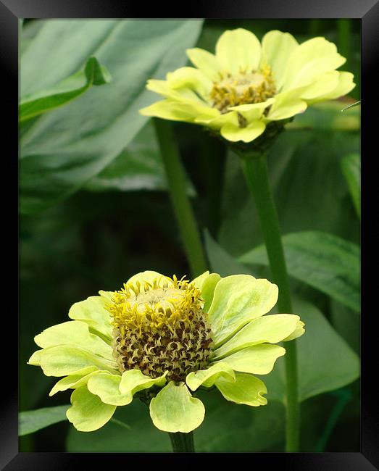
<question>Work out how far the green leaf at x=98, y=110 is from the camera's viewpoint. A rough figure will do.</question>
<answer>14 inches</answer>
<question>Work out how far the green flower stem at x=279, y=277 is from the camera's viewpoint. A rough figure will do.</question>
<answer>11 inches</answer>
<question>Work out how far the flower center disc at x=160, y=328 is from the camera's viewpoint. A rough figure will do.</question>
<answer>9 inches</answer>
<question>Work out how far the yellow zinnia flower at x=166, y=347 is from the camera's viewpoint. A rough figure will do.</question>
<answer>9 inches</answer>
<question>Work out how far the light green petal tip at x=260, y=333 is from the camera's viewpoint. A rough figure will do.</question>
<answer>9 inches</answer>
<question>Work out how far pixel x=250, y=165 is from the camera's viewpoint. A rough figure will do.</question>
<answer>11 inches</answer>
